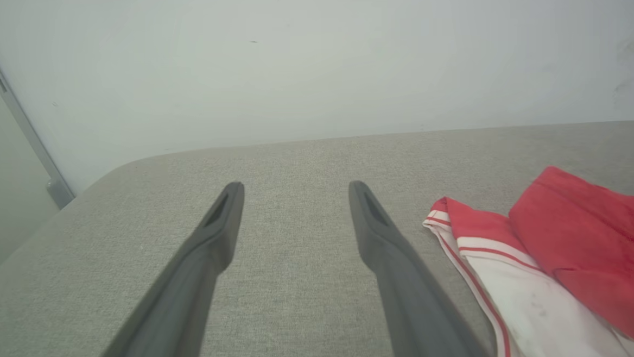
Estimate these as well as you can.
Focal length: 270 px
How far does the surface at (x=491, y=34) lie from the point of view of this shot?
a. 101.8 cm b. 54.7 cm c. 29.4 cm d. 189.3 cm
b

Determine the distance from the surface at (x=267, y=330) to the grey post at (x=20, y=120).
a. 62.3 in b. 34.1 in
b

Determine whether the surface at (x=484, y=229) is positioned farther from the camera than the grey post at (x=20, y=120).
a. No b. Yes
a

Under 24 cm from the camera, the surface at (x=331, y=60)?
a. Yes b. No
b

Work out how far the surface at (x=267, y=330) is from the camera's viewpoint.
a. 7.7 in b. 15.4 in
a

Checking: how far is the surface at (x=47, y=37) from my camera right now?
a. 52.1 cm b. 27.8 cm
a

